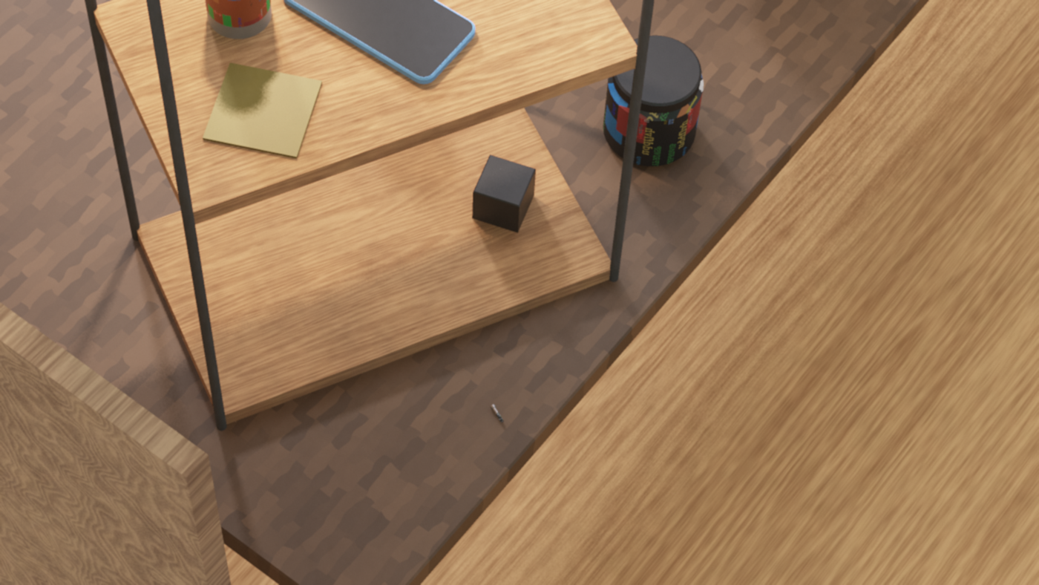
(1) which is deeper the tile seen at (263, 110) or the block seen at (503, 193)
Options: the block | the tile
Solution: the block
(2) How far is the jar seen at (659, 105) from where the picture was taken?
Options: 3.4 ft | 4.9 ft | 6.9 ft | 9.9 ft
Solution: 6.9 ft
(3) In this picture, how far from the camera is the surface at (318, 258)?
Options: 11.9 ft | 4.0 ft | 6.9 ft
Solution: 6.9 ft
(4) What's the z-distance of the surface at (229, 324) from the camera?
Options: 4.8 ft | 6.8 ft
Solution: 6.8 ft
